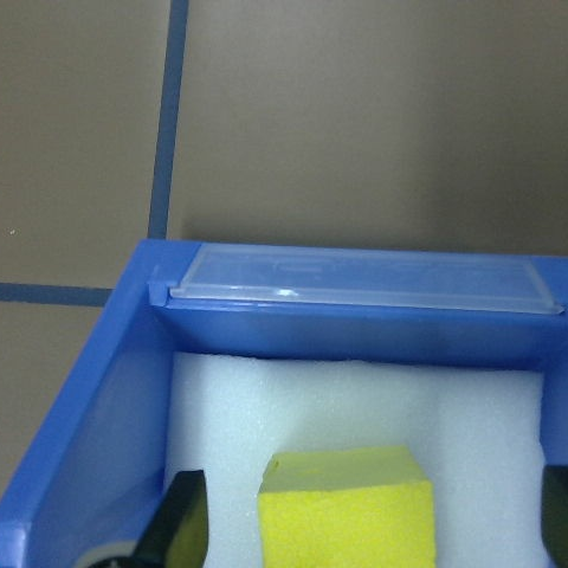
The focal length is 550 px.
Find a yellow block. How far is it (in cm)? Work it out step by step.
Position in the image: (354, 508)
Edges: (258, 507), (432, 507)
Span in the image = 432 - 258 = 174 px
True span ≈ 5.9 cm
Depth = focal length * true span / span in the image = 550 * 5.9 / 174 = 18.6 cm
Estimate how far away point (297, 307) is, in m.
0.222
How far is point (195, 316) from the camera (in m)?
0.228
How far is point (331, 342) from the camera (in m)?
0.244
